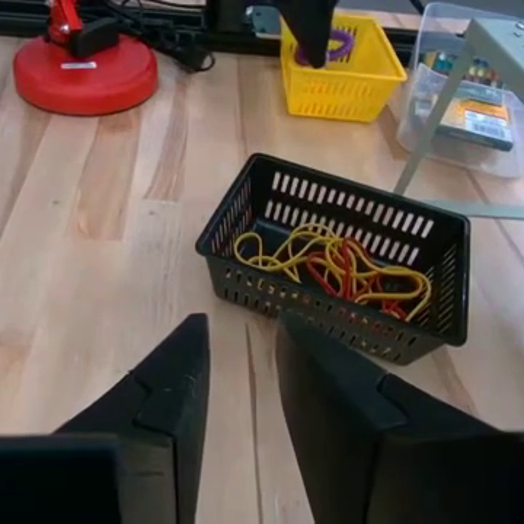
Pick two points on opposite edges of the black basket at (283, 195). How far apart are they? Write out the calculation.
True span ≈ 15.5 cm
Edge pixels: (211, 217), (467, 302)
Apparent span = sqrt((467 - 211)^2 + (302 - 217)^2) = 270 px
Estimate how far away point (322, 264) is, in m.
0.332
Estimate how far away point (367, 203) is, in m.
0.330
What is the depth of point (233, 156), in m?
0.430
